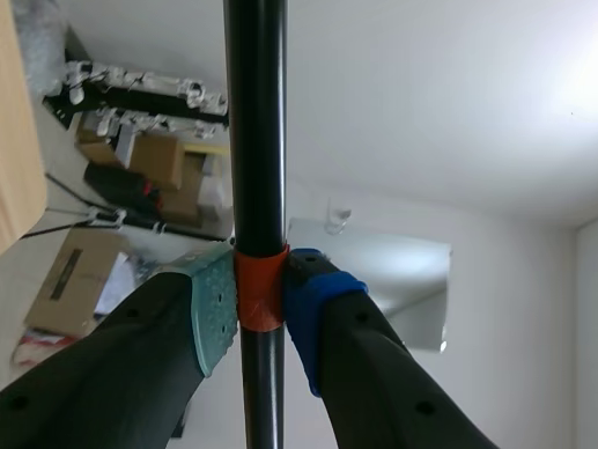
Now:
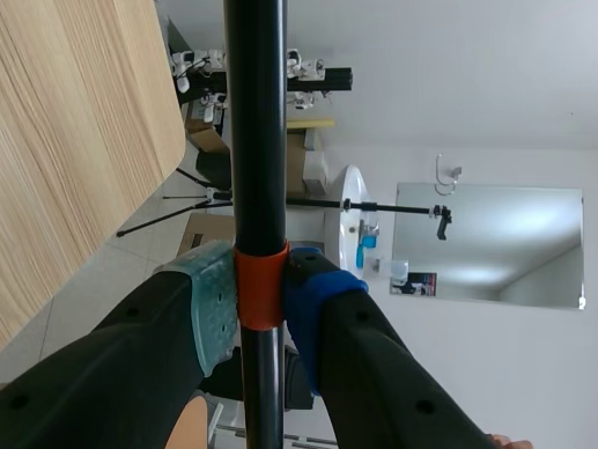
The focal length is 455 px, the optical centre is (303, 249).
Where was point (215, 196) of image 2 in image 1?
[98, 216]
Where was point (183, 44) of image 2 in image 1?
[82, 53]
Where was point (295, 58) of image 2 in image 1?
[198, 89]
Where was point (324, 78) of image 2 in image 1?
[225, 113]
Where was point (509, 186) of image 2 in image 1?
[391, 232]
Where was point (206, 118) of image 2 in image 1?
[99, 131]
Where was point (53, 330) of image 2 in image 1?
out of view
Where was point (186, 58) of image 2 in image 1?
[83, 69]
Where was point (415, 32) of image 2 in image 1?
[316, 84]
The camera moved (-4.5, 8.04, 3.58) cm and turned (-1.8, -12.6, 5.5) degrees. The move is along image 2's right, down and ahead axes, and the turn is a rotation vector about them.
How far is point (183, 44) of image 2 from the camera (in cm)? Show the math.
Same point in image 1: (82, 53)
Lens distortion: small
Without the rotation = (82, 53) rotated by (1.8, 12.6, -5.5) degrees = (177, 68)
Shift in y = 68 − 44 = 24 px
Pixels from centre = 68 − 249 = -181 px
Depth = (focal length × move down − pixels from centre × move ahead) ÷ shift = (455 × 8.04 − (-181) × 3.58) ÷ 24 = (3658.2 − (-647.98)) ÷ 24 = 4306.18 ÷ 24 = 179.4 cm
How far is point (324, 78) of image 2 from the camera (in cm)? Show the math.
Same point in image 1: (225, 113)
Lens distortion: small
Without the rotation = (225, 113) rotated by (1.8, 12.6, -5.5) degrees = (312, 103)
Shift in y = 103 − 78 = 25 px
Pixels from centre = 103 − 249 = -146 px
Depth = (focal length × move down − pixels from centre × move ahead) ÷ shift = (455 × 8.04 − (-146) × 3.58) ÷ 25 = (3658.2 − (-522.68)) ÷ 25 = 4180.88 ÷ 25 = 167.2 cm
